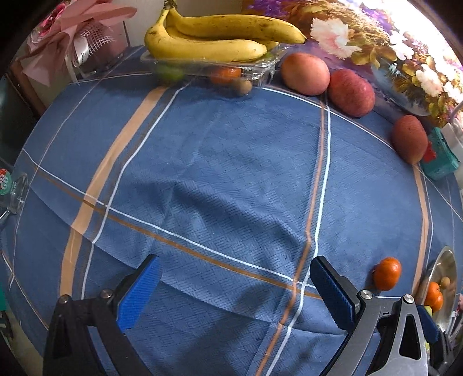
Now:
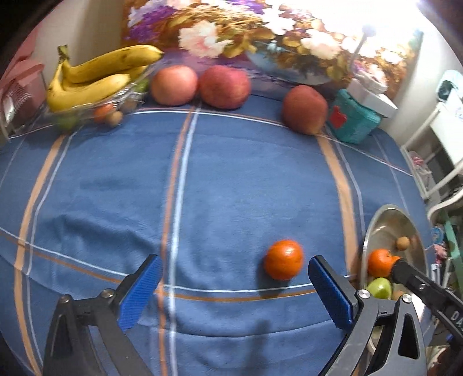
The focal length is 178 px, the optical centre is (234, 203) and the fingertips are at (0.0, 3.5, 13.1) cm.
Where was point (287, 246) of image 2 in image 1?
[394, 263]
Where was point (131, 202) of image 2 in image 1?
[273, 188]
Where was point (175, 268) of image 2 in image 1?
[312, 267]
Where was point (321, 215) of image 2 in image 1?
[409, 241]
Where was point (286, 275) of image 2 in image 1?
[388, 287]
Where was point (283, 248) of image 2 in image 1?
[392, 265]
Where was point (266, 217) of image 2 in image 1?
[378, 233]
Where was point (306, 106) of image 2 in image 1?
[416, 139]
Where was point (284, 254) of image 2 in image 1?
[393, 269]
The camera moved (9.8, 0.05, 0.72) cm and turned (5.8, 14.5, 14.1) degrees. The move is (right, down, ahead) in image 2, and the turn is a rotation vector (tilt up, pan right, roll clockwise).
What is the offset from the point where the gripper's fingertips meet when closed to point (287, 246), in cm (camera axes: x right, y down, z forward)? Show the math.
Same point in image 1: (394, 263)
Lens distortion: too large to triangulate
Depth by eye ~ 14.4 cm
Right of the camera ~ 4.6 cm
Down from the camera ~ 3.7 cm
Offset = (right, down, depth) - fingertips = (4.6, 3.7, 14.4) - (0.0, 3.5, 13.1) = (4.6, 0.2, 1.3) cm
Is that point where the fingertips would close? maybe
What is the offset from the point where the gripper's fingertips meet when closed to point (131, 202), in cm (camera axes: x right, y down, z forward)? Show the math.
Same point in image 1: (273, 188)
Lens distortion: too large to triangulate
Depth by eye ~ 16.0 cm
Right of the camera ~ -10.5 cm
Down from the camera ~ -0.1 cm
Offset = (right, down, depth) - fingertips = (-10.5, -0.1, 16.0) - (0.0, 3.5, 13.1) = (-10.5, -3.6, 2.9) cm
Is that point where the fingertips would close? no
